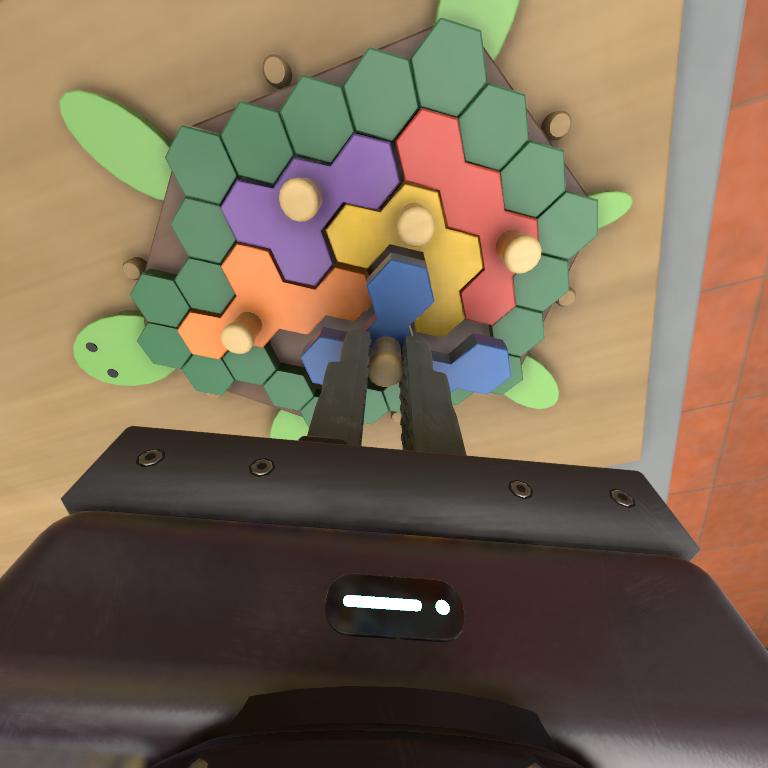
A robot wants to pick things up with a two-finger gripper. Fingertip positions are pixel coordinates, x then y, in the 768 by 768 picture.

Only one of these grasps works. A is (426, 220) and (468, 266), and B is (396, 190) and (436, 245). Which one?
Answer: B

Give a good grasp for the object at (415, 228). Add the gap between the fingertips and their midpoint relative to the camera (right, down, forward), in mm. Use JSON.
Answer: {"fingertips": [[373, 237], [457, 203]], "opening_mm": 37, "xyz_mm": [13, -69, 156]}

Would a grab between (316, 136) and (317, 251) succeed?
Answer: Yes

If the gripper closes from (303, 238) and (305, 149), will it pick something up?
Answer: Yes

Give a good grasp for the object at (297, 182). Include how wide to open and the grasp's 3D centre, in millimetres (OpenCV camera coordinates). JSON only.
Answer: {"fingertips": [[286, 147], [325, 240]], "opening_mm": 36, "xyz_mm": [-32, -77, 152]}

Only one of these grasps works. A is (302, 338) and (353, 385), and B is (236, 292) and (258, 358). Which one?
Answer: B

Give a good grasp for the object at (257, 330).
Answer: [[215, 301], [276, 351]]

